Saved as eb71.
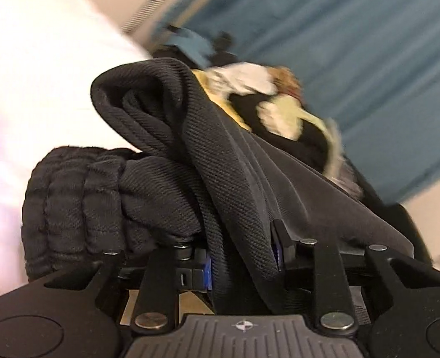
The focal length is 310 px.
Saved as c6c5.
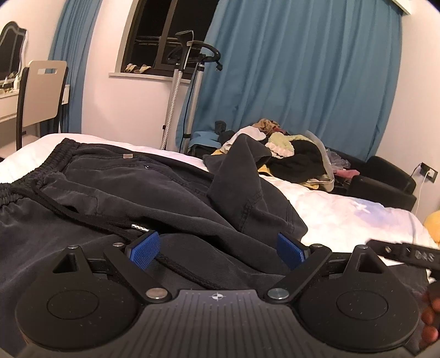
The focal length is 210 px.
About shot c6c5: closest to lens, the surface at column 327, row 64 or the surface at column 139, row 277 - The surface at column 139, row 277.
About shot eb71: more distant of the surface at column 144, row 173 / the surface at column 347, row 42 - The surface at column 347, row 42.
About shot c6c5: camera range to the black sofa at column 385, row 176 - 4.0 ft.
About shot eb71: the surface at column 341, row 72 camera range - 4.5 ft.
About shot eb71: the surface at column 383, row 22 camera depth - 3.9 ft.
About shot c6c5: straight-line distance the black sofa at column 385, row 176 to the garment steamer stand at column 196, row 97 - 5.0 ft.
